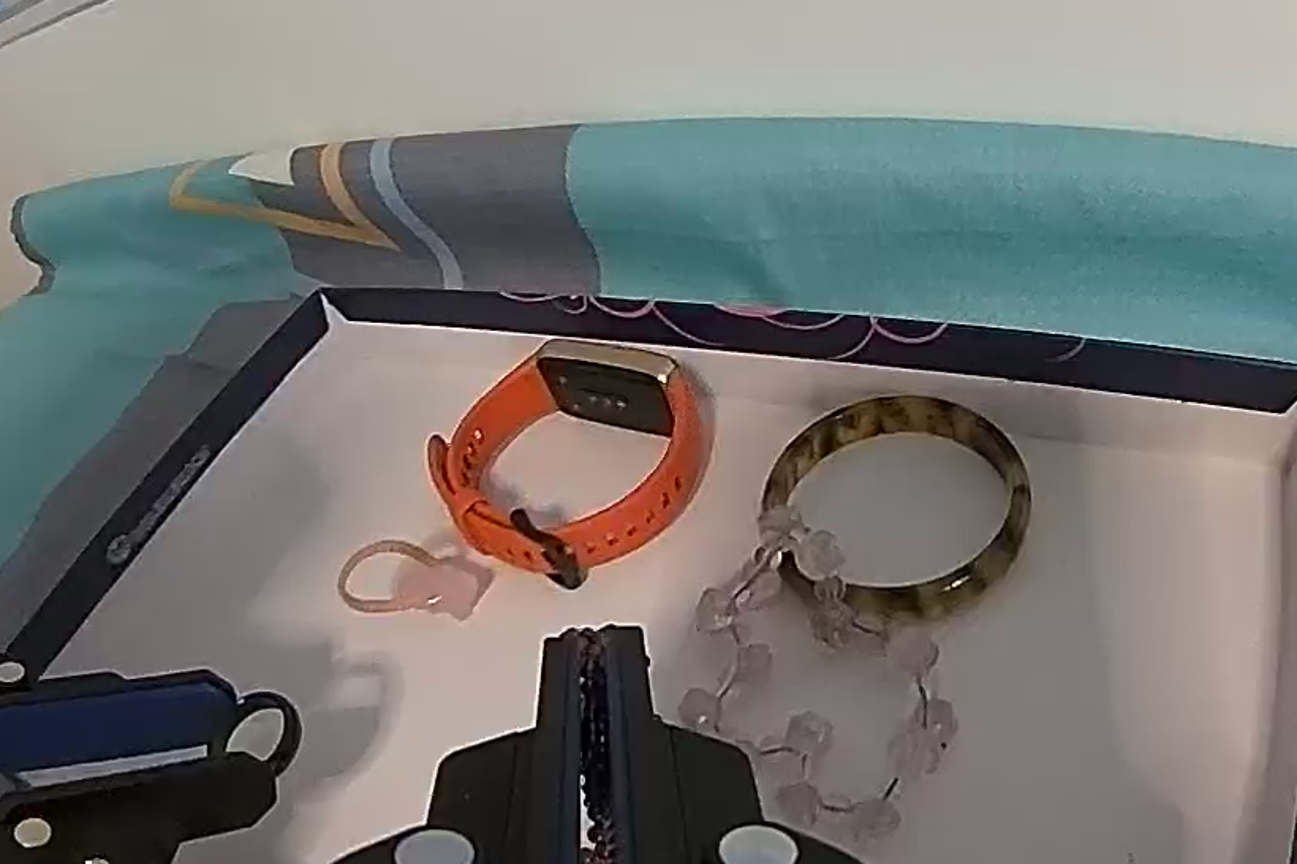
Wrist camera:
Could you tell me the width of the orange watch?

roughly 67 mm

